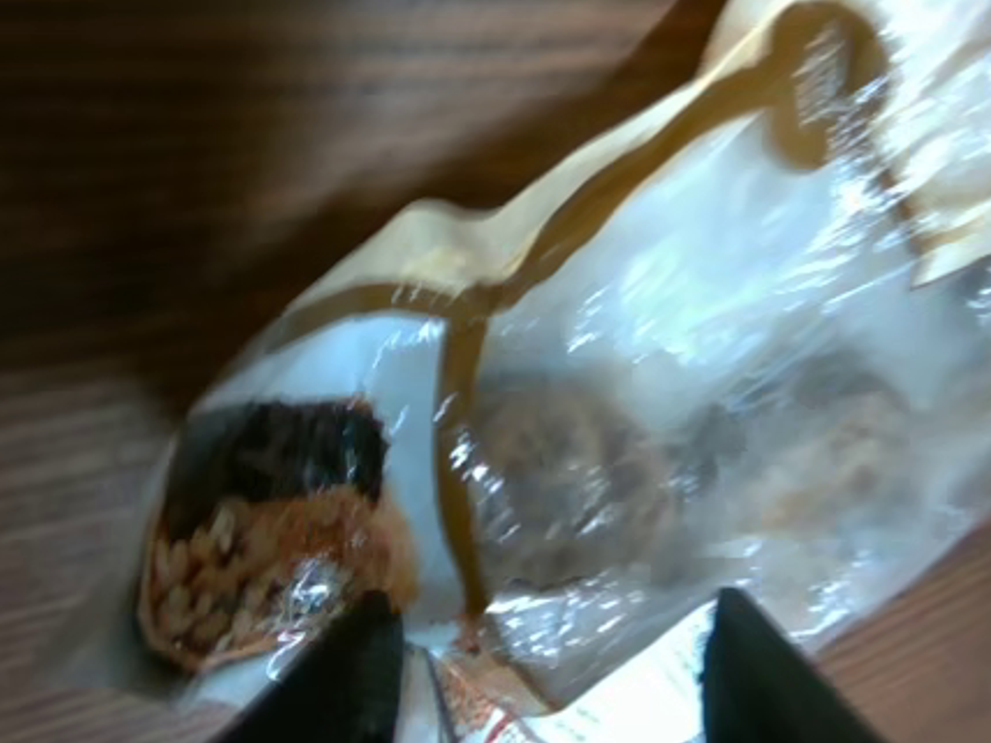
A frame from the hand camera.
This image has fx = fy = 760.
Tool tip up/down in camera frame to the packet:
up
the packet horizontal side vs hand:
right
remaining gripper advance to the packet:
4 cm
